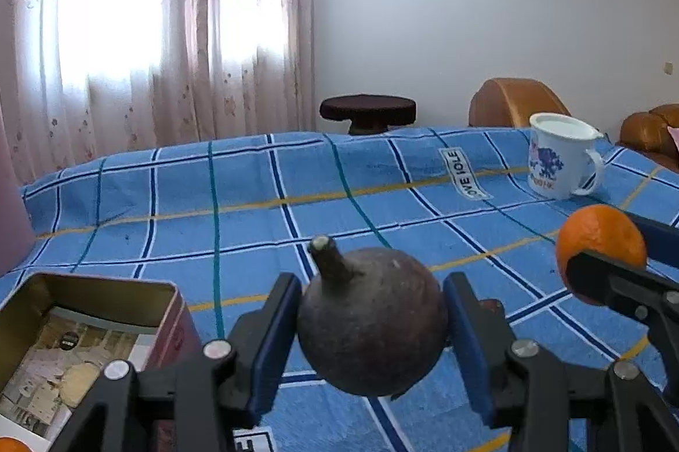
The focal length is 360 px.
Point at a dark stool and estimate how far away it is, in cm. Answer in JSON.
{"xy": [367, 111], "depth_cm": 205.6}
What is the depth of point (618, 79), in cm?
211.6
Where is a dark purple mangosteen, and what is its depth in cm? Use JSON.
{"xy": [373, 331], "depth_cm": 8.9}
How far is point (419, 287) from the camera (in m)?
0.10
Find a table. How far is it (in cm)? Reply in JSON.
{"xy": [324, 189], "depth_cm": 41.2}
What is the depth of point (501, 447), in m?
0.14
